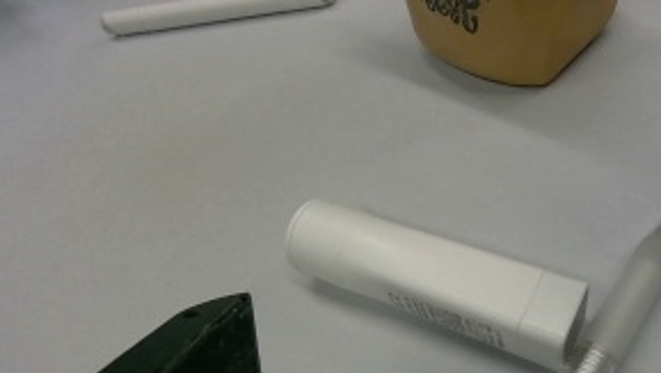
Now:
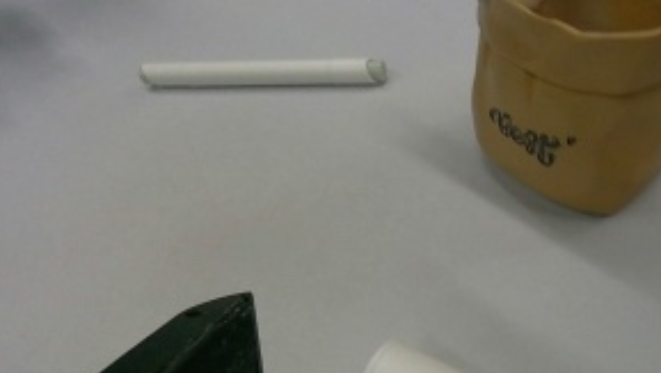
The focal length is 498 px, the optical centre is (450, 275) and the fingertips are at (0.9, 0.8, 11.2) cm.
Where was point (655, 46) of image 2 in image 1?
out of view
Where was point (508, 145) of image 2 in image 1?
[437, 21]
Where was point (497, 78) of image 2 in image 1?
out of view
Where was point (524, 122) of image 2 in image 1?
out of view
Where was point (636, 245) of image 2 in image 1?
[572, 109]
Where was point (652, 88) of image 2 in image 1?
out of view
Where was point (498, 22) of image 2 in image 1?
out of view
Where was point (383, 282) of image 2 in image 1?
[325, 170]
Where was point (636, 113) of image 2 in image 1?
out of view
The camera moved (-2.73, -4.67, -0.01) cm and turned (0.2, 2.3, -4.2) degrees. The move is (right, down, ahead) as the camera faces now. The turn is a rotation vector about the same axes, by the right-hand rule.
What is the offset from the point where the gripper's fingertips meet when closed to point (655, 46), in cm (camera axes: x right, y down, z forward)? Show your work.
In image 1: out of view, so can't triangulate
Estimated depth ~ 13.7 cm
Right of the camera = (x - centre x) * depth / focal length = (655 - 450) * 13.7 / 498 = 5.6 cm
Down from the camera = (y - centre y) * depth / focal length = (46 - 275) * 13.7 / 498 = -6.3 cm
Offset = (right, down, depth) - fingertips = (5.6, -6.3, 13.7) - (0.9, 0.8, 11.2) = (4.7, -7.1, 2.5) cm
If I closed now, would that point be between the fingertips? no
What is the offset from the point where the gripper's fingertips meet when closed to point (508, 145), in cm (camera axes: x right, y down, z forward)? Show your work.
In image 1: (437, 21)
Lens distortion: small
With the camera's turn undone = (437, 21) rotated by (-0.2, -2.3, 4.2) degrees = (436, 22)
Shift in y = 22 - 145 = -123 px
Pixels from centre = 22 - 275 = -253 px
Depth = (focal length * move down - pixels from centre * move ahead) / shift = (498 * (-4.67) - (-253) * (-0.01)) / (-123) = (-2325.66 - 2.53) / (-123) = -2328.19 / (-123) = 18.9 cm
Right of the camera = (x - centre x) * depth / focal length = (508 - 450) * 18.9 / 498 = 2.2 cm
Down from the camera = (y - centre y) * depth / focal length = (145 - 275) * 18.9 / 498 = -4.9 cm
Offset = (right, down, depth) - fingertips = (2.2, -4.9, 18.9) - (0.9, 0.8, 11.2) = (1.3, -5.7, 7.7) cm
If I closed now, would that point be between the fingertips? no
